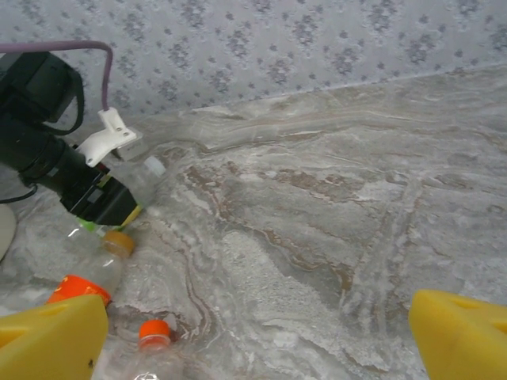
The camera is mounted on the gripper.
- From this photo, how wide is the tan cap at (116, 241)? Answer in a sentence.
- My estimate is 2.8 cm.
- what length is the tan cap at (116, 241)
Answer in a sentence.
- I make the tan cap at (116, 241) about 4.0 cm.
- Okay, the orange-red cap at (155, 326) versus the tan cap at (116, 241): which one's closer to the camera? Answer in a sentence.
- The orange-red cap is nearer the lens.
